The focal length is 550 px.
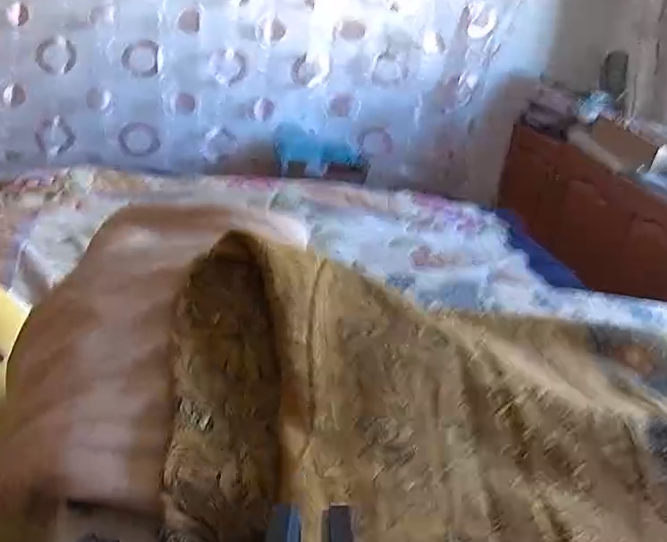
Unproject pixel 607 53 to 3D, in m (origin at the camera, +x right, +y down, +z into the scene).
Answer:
(1.276, -1.097, 2.265)

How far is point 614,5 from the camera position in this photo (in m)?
2.149

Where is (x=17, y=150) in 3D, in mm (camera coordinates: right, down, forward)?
(-1169, -512, 1825)

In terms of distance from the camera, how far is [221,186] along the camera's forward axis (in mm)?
1388

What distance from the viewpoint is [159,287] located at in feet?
0.982

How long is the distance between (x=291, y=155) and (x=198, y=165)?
359 millimetres

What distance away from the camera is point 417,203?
61.67 inches

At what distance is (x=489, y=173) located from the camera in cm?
240.6

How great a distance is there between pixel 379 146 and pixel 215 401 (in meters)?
2.067

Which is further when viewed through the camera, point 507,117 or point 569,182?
point 507,117

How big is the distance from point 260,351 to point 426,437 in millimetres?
91

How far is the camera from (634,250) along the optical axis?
5.541ft

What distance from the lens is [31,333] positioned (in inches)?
11.58

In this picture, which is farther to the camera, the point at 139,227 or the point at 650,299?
the point at 650,299

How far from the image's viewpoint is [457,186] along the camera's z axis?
2.376 metres

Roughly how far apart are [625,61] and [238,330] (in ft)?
8.073

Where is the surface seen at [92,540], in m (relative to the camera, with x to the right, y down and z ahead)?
(-0.096, 0.102, 0.184)

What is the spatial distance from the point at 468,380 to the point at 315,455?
0.370ft

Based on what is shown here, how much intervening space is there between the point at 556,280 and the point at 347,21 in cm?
128.4

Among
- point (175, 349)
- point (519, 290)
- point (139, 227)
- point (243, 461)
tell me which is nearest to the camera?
point (243, 461)

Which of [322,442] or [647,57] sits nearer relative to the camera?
[322,442]

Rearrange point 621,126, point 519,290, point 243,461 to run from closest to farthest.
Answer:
point 243,461 → point 519,290 → point 621,126

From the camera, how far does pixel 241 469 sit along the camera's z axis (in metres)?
0.214
